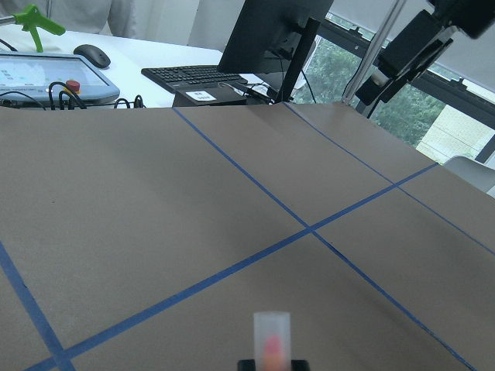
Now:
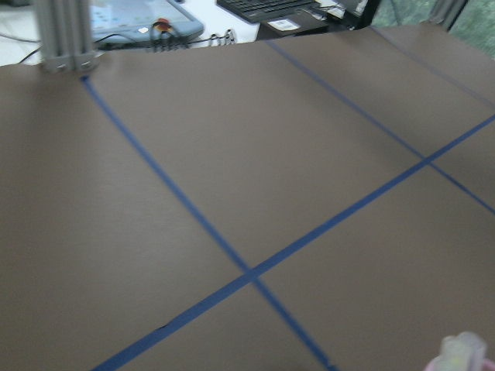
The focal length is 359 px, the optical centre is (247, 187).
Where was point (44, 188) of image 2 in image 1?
out of view
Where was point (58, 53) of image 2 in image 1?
out of view
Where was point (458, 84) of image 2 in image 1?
[361, 159]
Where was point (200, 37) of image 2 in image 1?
[114, 101]
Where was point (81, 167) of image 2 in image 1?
out of view
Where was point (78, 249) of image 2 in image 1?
out of view
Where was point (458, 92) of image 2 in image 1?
[359, 166]
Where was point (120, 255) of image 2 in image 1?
out of view
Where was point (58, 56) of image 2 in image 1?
out of view
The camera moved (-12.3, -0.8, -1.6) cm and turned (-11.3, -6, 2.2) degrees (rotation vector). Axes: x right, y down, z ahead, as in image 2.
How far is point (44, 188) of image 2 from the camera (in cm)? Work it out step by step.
Same point in image 1: out of view, so can't triangulate
Depth ~ 35.8 cm
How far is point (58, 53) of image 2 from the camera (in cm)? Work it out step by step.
Same point in image 1: out of view, so can't triangulate
Depth ~ 47.3 cm
